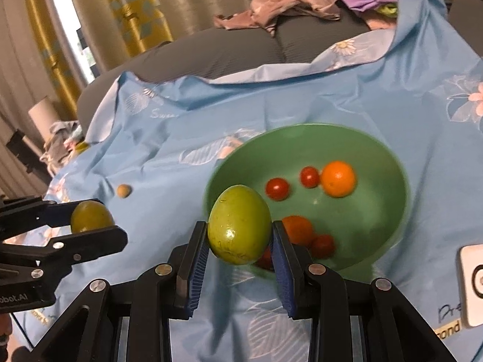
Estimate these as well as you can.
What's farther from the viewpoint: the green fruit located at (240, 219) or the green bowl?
the green bowl

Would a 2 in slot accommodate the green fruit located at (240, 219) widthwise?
yes

